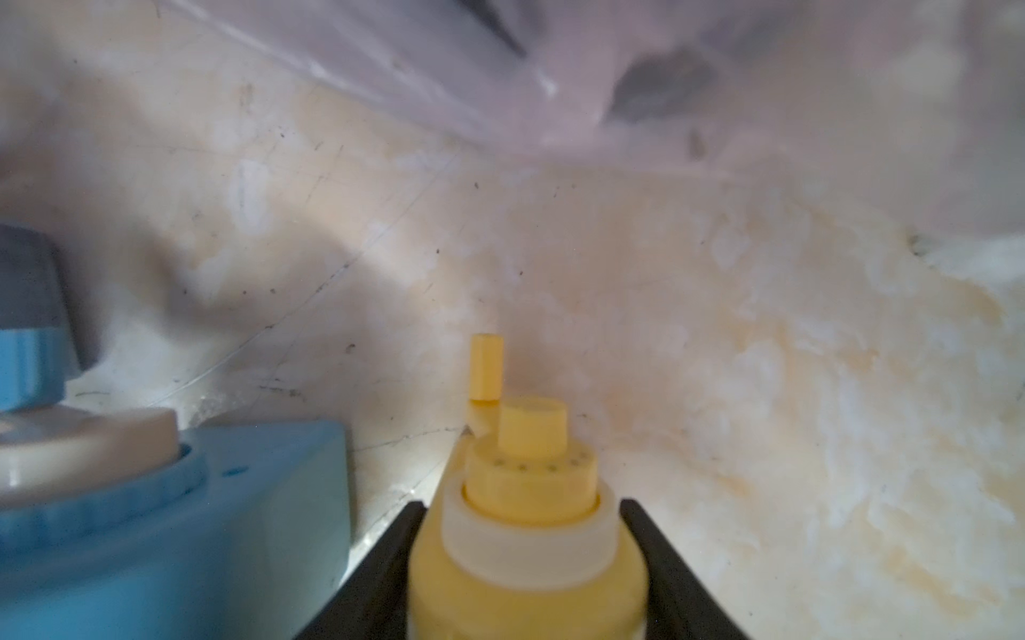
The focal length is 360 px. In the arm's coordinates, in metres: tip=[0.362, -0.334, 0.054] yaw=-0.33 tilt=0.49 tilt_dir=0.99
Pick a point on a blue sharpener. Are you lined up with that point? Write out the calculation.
Blue sharpener: pixel (166, 526)
Spot straight below the gripper: (518, 519)
Error right in the picture ≈ -0.066 m
Error up in the picture ≈ 0.016 m
Picture right, in the arm's axes = (cos(yaw), sin(yaw)) = (cos(-0.33), sin(-0.33)) = (0.946, -0.324)
Picture up, in the arm's axes = (-sin(yaw), cos(yaw)) = (0.324, 0.946)
Move = error right · picture right + error up · picture up = -0.066 · (0.946, -0.324) + 0.016 · (0.324, 0.946) = (-0.057, 0.037) m
Goal = tip + move = (0.362, -0.334) + (-0.057, 0.037) = (0.305, -0.297) m
Length of the move = √((-0.057)² + 0.037²) = 0.068 m
Lined up (within 0.02 m)? 0.068 ≥ 0.02, so no
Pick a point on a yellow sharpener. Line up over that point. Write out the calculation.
Yellow sharpener: pixel (527, 553)
Spot straight below the gripper: (518, 519)
Error right in the picture ≈ -0.003 m
Error up in the picture ≈ 0.011 m, ignoring height (the point only appears below the landing spot because of the viewpoint)
Picture right, in the arm's axes = (cos(yaw), sin(yaw)) = (cos(-0.33), sin(-0.33)) = (0.946, -0.324)
Picture up, in the arm's axes = (-sin(yaw), cos(yaw)) = (0.324, 0.946)
Move = error right · picture right + error up · picture up = -0.003 · (0.946, -0.324) + 0.011 · (0.324, 0.946) = (0.001, 0.011) m
Goal = tip + move = (0.362, -0.334) + (0.001, 0.011) = (0.363, -0.323) m
Length of the move = √(0.001² + 0.011²) = 0.011 m
Lined up before moving (within 0.02 m)? 0.011 < 0.02, so yes
